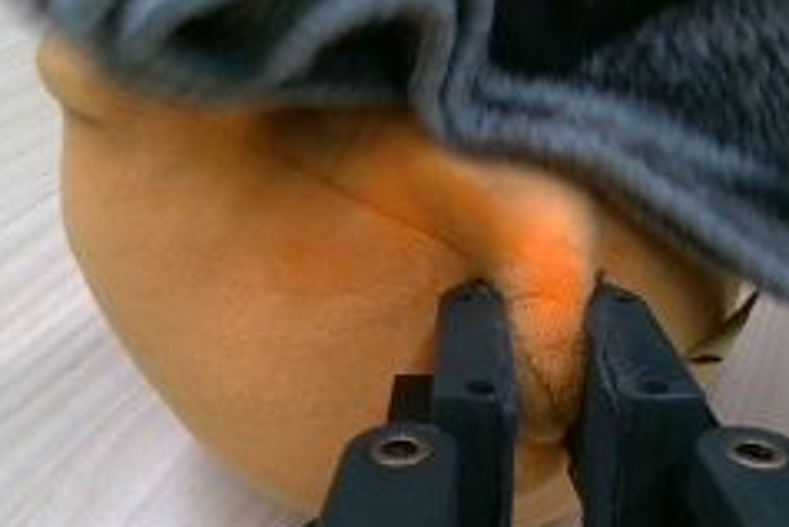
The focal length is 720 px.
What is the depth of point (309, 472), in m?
0.110
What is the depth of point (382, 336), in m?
0.100
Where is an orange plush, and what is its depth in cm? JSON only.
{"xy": [273, 256], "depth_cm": 11.0}
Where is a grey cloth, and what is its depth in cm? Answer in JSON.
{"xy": [701, 91], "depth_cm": 10.6}
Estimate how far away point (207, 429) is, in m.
0.115
